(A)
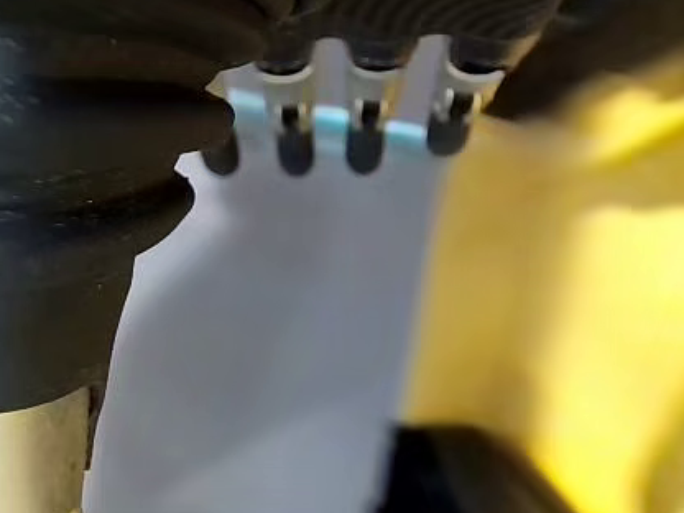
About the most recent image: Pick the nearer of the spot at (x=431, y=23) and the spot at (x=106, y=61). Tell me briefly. Looks like the spot at (x=106, y=61).
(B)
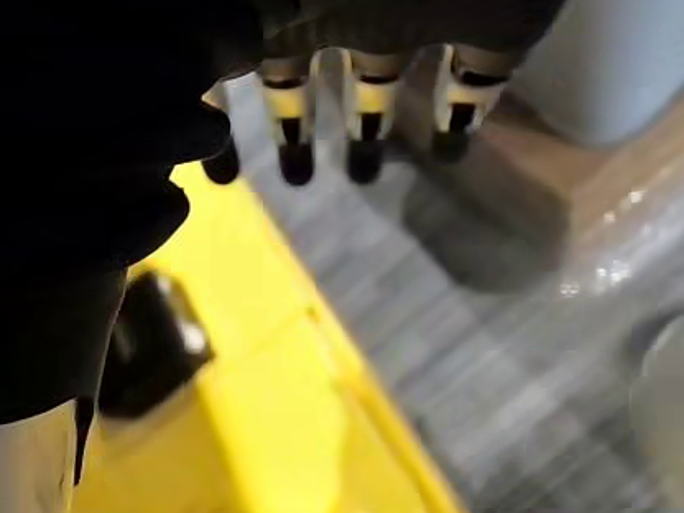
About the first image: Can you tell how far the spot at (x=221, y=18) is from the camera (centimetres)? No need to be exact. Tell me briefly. Estimated at 6 cm.
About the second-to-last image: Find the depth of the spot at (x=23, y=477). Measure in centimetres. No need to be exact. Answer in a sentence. That's 7 cm.
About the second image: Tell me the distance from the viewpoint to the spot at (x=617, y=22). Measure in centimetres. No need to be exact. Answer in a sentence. The camera is 31 cm from the spot at (x=617, y=22).
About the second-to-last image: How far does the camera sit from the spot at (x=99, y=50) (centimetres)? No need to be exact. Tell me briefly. Estimated at 5 cm.
